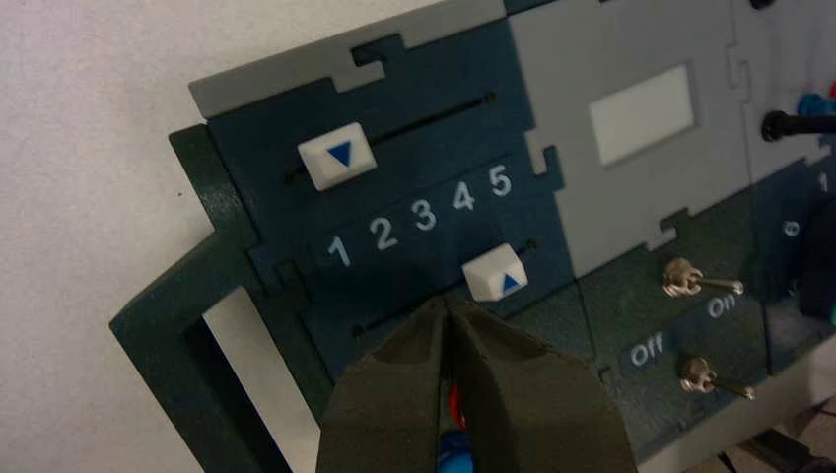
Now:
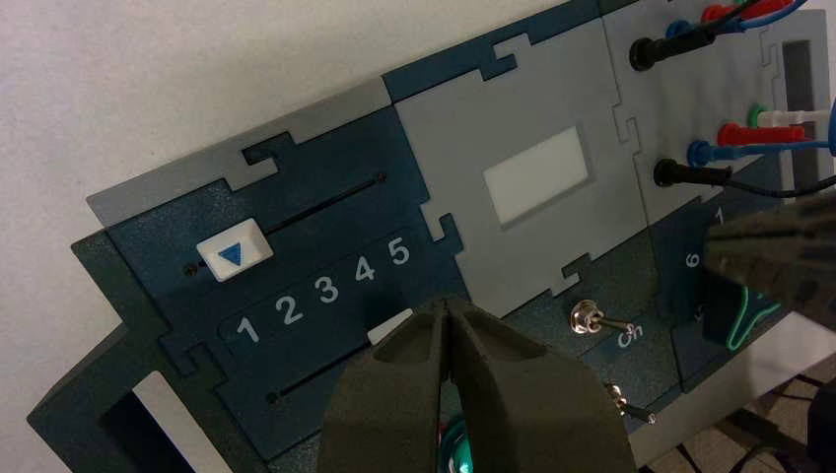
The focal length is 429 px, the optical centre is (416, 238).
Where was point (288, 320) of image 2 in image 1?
[382, 245]
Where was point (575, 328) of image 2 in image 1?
[668, 289]
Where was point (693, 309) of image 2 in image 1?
[788, 283]
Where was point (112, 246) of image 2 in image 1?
[211, 142]
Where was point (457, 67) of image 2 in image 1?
out of view
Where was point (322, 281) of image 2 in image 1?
[420, 205]
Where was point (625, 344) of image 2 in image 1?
[717, 314]
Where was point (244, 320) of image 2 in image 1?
[337, 240]
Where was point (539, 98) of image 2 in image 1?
[653, 28]
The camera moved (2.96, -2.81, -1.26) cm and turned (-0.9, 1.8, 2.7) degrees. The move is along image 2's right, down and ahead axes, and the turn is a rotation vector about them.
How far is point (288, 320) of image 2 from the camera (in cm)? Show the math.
In image 1: (382, 245)
Lens distortion: small
With the camera's turn undone = (382, 245) rotated by (0.9, -1.8, -2.7) degrees = (369, 240)
Shift in x = 369 - 288 = 81 px
Pixels from centre = 369 - 416 = -47 px
Depth = (focal length * move right - pixels from centre * move ahead) / shift = (429 * 2.96 - (-47) * (-1.26)) / 81 = (1269.84 - 59.22) / 81 = 1210.62 / 81 = 14.9 cm
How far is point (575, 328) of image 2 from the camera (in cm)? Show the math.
In image 1: (668, 289)
Lens distortion: small
With the camera's turn undone = (668, 289) rotated by (0.9, -1.8, -2.7) degrees = (652, 270)
Shift in x = 652 - 575 = 77 px
Pixels from centre = 652 - 416 = 236 px
Depth = (focal length * move right - pixels from centre * move ahead) / shift = (429 * 2.96 - 236 * (-1.26)) / 77 = (1269.84 - (-297.36)) / 77 = 1567.2 / 77 = 20.4 cm
